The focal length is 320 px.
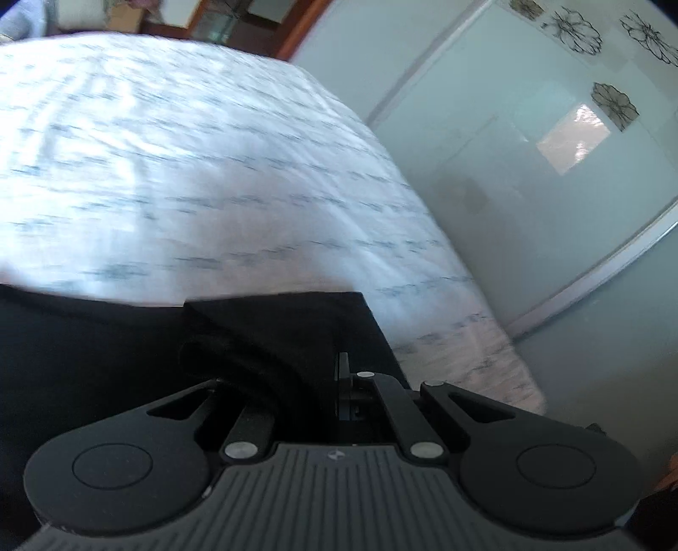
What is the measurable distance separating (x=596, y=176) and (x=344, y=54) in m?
1.04

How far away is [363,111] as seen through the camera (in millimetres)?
1000

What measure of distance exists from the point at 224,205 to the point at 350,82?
40.49 inches

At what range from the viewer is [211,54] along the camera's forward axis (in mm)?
440

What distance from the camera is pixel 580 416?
1.768ft

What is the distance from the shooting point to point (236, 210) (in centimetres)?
30.0

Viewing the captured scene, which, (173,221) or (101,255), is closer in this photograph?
(101,255)

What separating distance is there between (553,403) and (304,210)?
72.1 cm

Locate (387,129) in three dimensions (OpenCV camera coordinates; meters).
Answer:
(0.165, -0.500, 0.935)

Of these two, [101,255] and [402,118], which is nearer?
[101,255]

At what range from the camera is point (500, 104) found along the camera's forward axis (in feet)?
2.15

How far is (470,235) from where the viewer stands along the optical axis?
775 mm

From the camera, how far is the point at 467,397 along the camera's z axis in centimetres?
8.4

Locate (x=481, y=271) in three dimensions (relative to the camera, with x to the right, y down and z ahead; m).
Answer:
(0.376, -0.029, 0.760)

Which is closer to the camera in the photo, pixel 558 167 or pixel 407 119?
pixel 558 167

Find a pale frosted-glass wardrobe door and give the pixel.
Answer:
[551, 191]

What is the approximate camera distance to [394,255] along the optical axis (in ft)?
1.40

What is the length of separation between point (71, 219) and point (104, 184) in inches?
1.97
